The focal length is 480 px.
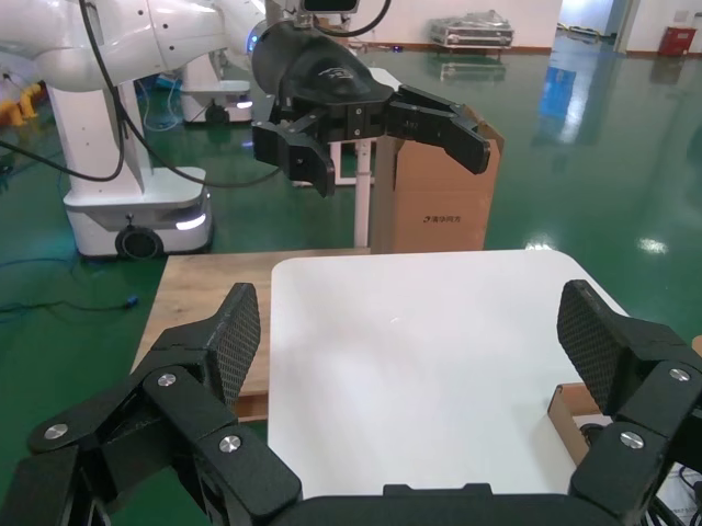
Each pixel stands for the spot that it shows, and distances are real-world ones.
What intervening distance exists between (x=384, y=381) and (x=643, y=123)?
14.138 ft

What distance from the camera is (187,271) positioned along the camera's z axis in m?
1.97

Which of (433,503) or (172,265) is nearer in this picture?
(433,503)

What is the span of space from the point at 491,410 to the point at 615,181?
2.92 meters

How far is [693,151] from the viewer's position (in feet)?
10.97

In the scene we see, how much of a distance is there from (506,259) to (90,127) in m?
1.69

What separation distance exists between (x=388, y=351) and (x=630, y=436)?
61.6cm

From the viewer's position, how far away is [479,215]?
131.4 centimetres

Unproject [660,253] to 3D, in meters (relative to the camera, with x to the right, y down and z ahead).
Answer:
(1.521, -0.046, 2.241)

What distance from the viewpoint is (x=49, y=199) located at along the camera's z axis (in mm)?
2869

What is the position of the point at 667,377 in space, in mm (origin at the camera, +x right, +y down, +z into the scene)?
(64, 23, 92)

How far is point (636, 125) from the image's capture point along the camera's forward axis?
152.83 inches

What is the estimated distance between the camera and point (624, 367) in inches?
4.27

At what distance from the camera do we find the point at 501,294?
0.80m

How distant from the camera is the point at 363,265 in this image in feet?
2.86

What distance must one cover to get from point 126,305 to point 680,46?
7161 millimetres

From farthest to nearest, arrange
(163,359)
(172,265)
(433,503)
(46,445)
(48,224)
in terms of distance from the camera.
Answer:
(48,224) → (172,265) → (163,359) → (46,445) → (433,503)

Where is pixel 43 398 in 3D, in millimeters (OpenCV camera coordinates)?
(-984, 435, 1585)

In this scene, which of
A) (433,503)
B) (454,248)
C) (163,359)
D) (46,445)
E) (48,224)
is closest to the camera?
(433,503)

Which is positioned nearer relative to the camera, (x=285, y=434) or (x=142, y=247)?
(x=285, y=434)

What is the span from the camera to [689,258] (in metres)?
2.21

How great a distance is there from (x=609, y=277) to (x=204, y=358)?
2.33 metres

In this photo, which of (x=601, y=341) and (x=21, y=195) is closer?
(x=601, y=341)
